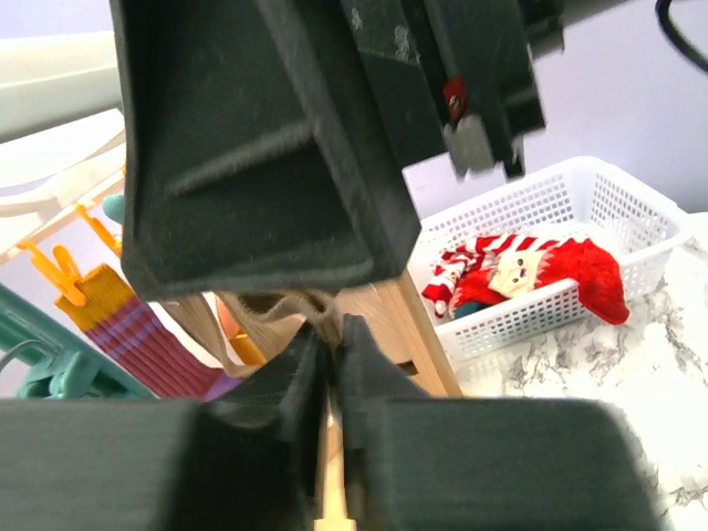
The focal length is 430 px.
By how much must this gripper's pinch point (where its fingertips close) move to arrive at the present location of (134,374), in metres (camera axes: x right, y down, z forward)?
(-0.218, 0.085, 0.285)

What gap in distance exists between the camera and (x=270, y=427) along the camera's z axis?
62 mm

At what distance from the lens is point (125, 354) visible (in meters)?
0.422

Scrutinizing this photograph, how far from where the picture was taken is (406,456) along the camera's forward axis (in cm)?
3.5

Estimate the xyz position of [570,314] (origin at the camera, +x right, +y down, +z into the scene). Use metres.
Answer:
(0.273, 0.056, 0.554)

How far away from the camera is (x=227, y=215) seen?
0.089 metres

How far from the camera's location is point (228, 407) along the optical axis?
0.070 meters

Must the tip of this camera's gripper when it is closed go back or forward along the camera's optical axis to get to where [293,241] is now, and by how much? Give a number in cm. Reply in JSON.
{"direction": "back", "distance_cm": 6.3}

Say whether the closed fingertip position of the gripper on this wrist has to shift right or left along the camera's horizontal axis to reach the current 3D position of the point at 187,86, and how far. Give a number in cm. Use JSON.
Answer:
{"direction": "left", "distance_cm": 2.3}

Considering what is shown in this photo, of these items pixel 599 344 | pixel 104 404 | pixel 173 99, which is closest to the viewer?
pixel 104 404

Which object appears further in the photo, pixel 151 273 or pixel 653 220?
pixel 653 220

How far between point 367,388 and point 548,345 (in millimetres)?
543

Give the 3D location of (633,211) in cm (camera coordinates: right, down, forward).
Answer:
(37.6, -8.1, 58.6)

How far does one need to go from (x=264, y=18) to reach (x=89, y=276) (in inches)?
16.28

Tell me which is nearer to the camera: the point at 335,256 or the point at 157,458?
the point at 157,458

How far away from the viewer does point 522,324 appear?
0.550 m

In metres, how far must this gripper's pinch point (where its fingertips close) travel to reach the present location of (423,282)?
0.580

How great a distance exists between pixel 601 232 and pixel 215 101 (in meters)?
0.724

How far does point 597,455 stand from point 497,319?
20.54 inches

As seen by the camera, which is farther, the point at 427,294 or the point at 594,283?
the point at 427,294

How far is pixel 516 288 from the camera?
594 millimetres

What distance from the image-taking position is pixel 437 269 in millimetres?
720

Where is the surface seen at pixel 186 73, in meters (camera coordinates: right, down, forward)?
(-0.030, -0.034, 0.074)

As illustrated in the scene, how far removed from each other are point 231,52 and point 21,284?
0.649m

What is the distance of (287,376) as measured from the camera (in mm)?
90

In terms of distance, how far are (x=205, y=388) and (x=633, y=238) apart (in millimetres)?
592

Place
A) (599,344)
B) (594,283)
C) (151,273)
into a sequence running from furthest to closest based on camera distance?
1. (599,344)
2. (594,283)
3. (151,273)
